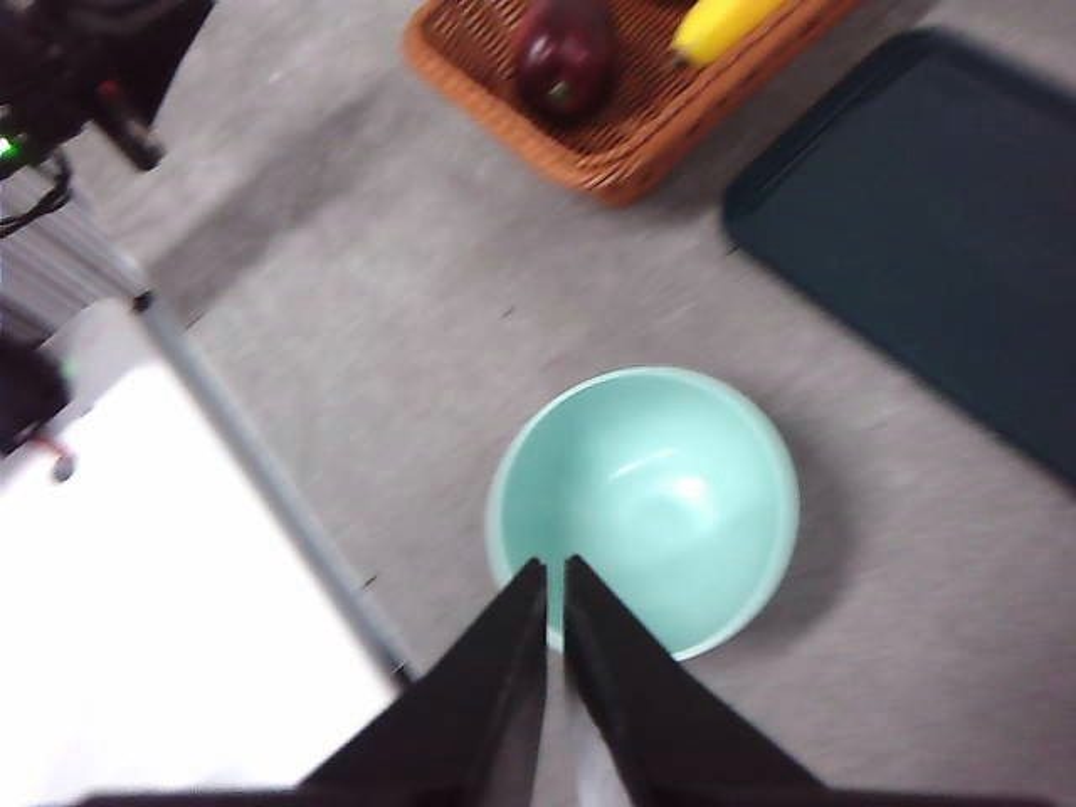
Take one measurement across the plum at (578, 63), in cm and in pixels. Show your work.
Real size ≈ 5.7 cm
Edge pixels: (513, 63), (617, 63)
Apparent size = 617 - 513 = 104 px
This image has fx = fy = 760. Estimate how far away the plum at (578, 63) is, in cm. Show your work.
Distance from the camera = focal length × real size / apparent size = 760 × 5.7 / 104 = 41.7 cm
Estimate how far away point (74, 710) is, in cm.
39.2
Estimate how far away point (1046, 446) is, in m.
0.312
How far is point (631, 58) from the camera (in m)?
0.457
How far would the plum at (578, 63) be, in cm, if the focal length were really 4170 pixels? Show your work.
Distance from the camera = focal length × real size / apparent size = 4170 × 5.7 / 104 = 228.5 cm
